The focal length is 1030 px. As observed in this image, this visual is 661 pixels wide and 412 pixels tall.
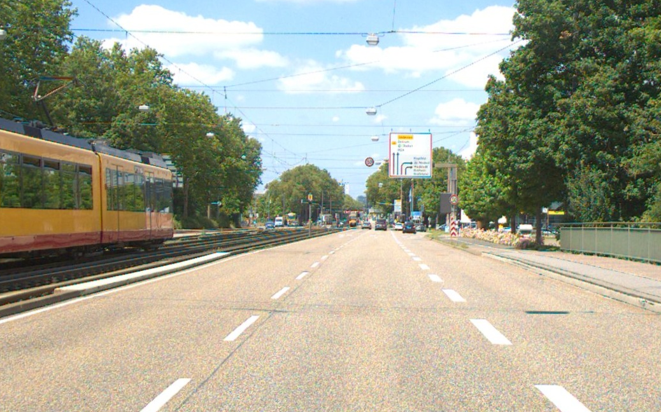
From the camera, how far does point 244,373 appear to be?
10095 millimetres

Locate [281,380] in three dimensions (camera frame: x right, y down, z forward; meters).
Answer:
(-0.45, 1.55, 9.55)

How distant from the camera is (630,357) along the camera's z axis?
36.7 feet

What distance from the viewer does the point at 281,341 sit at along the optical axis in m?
12.7

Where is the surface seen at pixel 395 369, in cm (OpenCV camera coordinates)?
(65, 156, 1019)

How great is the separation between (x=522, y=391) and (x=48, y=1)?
172 ft

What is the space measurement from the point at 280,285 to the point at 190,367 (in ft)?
38.9

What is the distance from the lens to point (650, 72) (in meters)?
43.5

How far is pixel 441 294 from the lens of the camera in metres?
19.7

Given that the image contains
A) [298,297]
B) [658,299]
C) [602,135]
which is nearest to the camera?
[658,299]

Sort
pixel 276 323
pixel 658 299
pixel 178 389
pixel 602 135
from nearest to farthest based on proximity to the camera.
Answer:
pixel 178 389 < pixel 276 323 < pixel 658 299 < pixel 602 135

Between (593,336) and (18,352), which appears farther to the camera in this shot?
(593,336)

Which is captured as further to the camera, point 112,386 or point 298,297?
point 298,297

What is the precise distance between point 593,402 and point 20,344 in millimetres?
6600

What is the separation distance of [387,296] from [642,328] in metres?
6.14

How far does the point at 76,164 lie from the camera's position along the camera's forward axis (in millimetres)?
30969

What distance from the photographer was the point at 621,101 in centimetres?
4770

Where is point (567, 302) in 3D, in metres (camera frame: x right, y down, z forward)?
(4.26, 1.67, 18.31)

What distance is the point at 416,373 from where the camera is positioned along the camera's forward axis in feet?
33.3

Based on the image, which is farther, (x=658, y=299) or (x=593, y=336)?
(x=658, y=299)

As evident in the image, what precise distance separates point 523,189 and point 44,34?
2808 cm

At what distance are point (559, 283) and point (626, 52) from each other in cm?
2224

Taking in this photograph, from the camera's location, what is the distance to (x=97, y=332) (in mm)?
13242
